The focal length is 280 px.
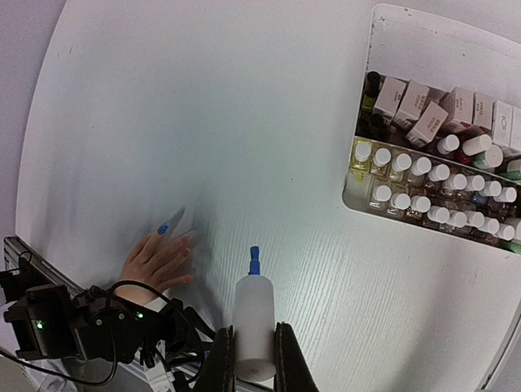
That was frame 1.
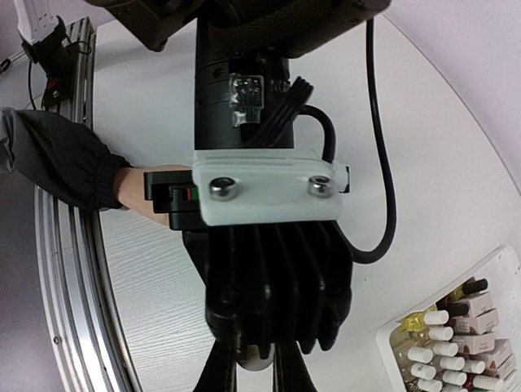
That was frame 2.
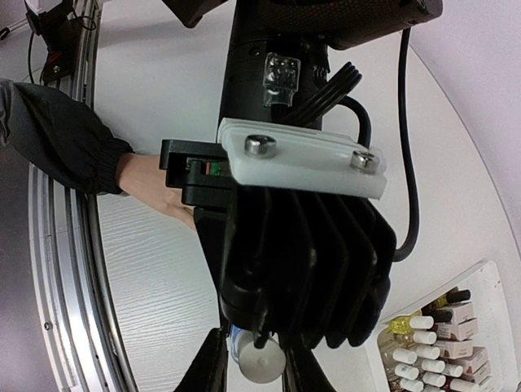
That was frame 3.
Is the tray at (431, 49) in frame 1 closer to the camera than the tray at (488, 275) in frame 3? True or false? true
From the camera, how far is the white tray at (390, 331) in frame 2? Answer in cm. about 26.9 cm
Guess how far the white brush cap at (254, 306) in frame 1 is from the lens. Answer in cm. about 9.7 cm
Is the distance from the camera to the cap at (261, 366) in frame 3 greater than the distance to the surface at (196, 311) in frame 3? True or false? false
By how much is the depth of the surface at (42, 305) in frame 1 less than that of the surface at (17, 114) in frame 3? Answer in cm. 9.4 cm
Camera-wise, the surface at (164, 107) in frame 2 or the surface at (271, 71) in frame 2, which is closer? the surface at (271, 71) in frame 2
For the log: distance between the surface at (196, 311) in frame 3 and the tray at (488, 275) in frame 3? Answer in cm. about 46.4 cm
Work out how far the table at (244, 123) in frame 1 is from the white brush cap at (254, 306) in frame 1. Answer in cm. about 30.6 cm
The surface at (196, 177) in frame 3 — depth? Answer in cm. about 11.3 cm
